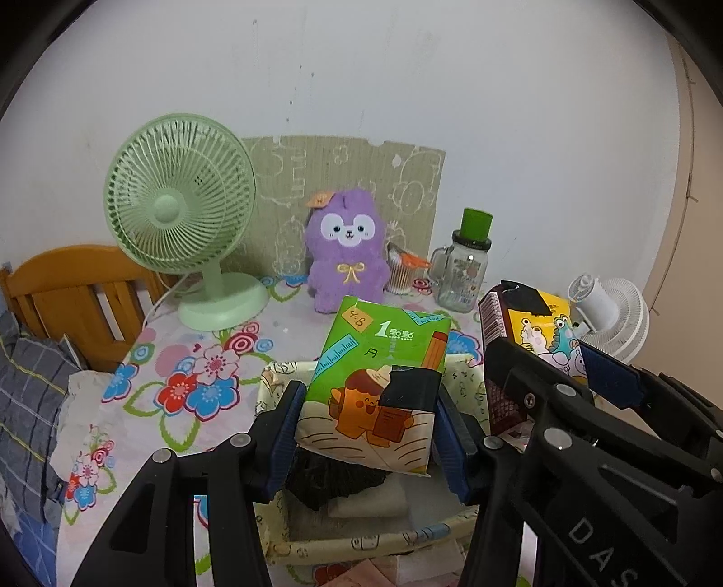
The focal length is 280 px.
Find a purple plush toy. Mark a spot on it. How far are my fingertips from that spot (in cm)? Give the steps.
Where the fingertips would meet: at (363, 387), depth: about 13.1 cm
Purple plush toy: at (345, 233), depth: about 43.8 cm
Forward = object depth - fingertip depth = 43.8 - 13.1 = 30.7 cm
Right of the fingertips: about -3.1 cm
Down from the fingertips: about -16.8 cm
Distance = sqrt(forward^2 + right^2 + down^2) = sqrt(30.7^2 + (-3.1)^2 + (-16.8)^2) = 35.1 cm
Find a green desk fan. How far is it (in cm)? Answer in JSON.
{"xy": [179, 190], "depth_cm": 23.8}
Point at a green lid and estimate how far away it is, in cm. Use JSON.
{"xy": [475, 221], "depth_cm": 41.6}
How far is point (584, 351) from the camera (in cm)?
10.5
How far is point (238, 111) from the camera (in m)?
0.361
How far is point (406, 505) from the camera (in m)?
0.201
